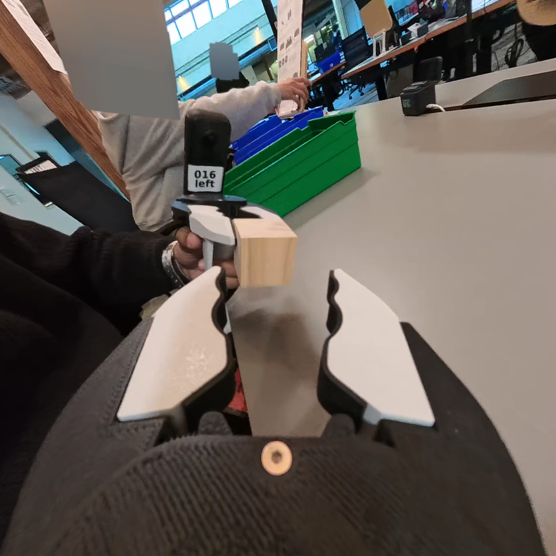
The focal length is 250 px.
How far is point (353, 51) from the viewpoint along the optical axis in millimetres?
4703

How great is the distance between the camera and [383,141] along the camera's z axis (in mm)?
588

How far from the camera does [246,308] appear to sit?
0.35m

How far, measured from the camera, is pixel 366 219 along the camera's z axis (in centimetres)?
37.5

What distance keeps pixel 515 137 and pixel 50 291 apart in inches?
25.26

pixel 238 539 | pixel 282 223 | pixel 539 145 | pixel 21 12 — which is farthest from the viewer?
pixel 21 12

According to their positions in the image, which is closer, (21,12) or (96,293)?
(96,293)

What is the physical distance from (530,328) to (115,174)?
197.8cm

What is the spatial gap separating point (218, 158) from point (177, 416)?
0.910ft

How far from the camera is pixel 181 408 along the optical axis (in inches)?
2.46

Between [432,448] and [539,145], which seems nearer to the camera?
[432,448]

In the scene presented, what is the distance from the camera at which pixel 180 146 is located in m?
0.84

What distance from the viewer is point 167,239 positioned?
0.37 m

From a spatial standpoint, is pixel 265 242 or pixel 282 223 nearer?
pixel 265 242

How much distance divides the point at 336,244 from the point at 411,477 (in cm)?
33.6

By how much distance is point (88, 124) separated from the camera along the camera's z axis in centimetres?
147.2

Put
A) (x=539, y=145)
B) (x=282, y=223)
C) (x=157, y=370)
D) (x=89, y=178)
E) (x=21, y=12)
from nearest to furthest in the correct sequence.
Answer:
(x=157, y=370)
(x=282, y=223)
(x=539, y=145)
(x=89, y=178)
(x=21, y=12)

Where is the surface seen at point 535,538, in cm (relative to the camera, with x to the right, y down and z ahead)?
(4.5, 4.6, 4.3)

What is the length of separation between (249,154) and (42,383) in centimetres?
76.3

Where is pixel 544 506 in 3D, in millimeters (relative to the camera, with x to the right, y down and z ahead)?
(127, 108, 117)

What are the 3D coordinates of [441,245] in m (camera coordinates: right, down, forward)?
(0.175, -0.035, 0.271)

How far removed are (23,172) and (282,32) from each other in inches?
55.08

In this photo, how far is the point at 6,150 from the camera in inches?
143.51
